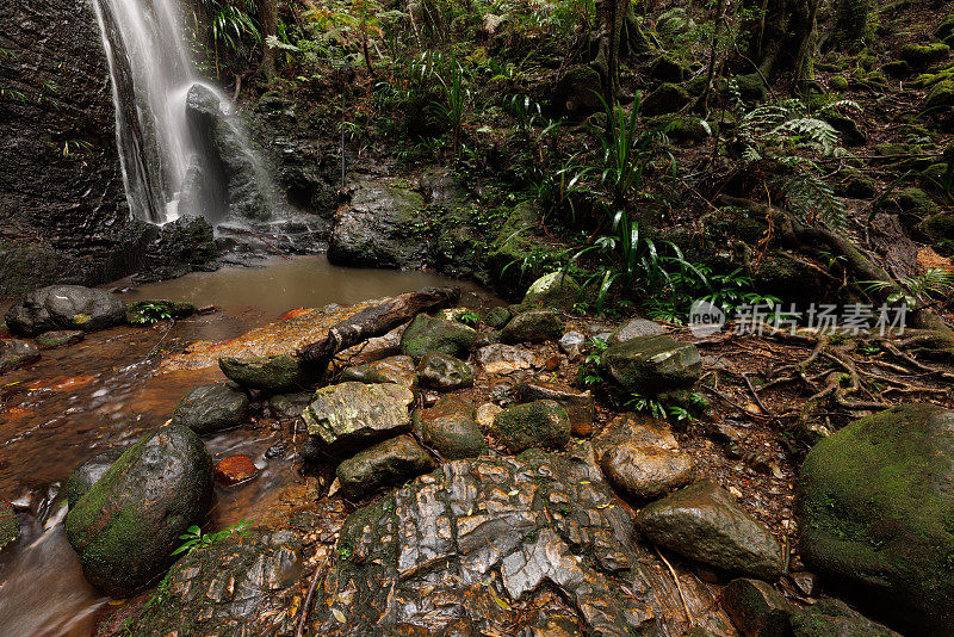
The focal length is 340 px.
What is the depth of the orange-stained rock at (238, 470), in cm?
213.5
